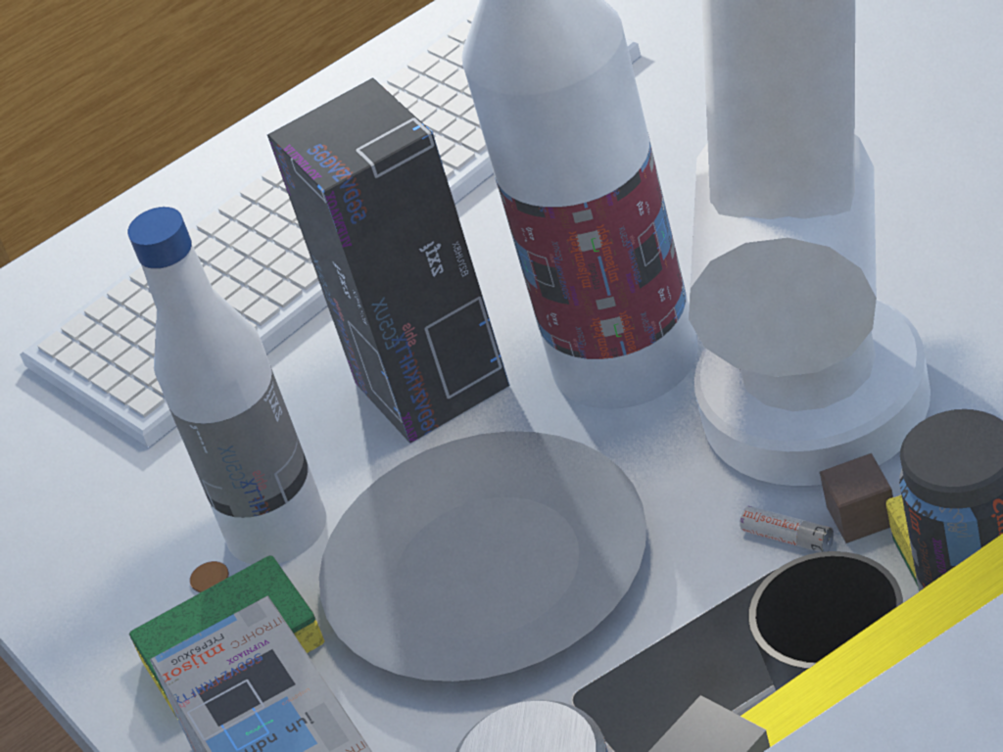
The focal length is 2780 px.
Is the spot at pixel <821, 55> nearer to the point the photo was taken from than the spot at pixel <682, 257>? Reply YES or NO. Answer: YES
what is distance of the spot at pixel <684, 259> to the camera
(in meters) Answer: 1.69 m
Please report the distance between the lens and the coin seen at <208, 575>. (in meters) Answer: 1.58 m
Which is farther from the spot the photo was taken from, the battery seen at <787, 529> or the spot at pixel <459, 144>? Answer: the spot at pixel <459, 144>
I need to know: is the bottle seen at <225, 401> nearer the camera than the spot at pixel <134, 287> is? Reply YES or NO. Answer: YES
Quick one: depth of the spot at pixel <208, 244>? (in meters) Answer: 1.77 m
